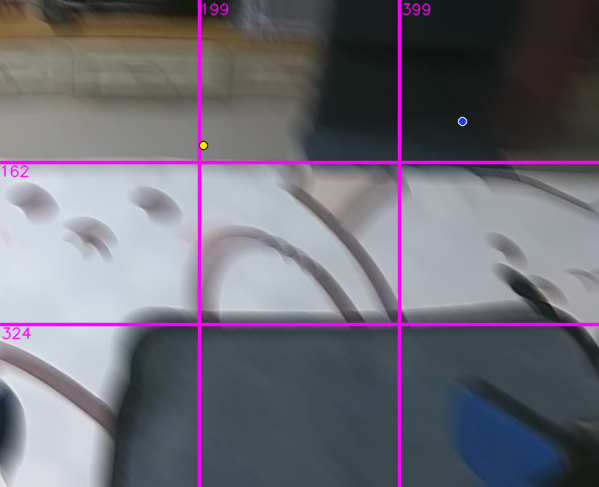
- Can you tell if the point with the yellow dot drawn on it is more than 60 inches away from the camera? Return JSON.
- {"value": true}
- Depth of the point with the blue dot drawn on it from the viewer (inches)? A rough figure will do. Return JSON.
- {"value_in": 50}
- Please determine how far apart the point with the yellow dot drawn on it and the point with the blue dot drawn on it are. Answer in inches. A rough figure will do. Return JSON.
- {"value_in": 34}
